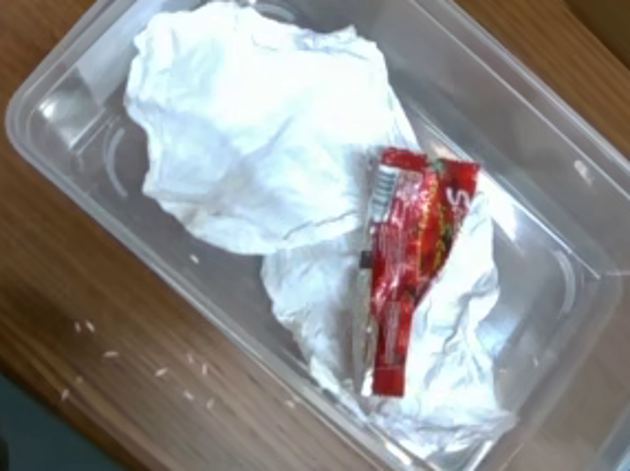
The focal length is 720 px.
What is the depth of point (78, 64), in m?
0.321
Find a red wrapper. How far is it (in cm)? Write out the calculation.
Location: (424, 188)
Opposite edges: (384, 394), (429, 158)
Apparent size = √((429 − 384)² + (394 − 158)²) = 240 px
Physical size ≈ 13.2 cm
Depth = focal length × physical size ÷ apparent size = 720 × 13.2 ÷ 240 = 39.6 cm
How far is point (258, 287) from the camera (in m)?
0.407
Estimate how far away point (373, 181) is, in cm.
40.5
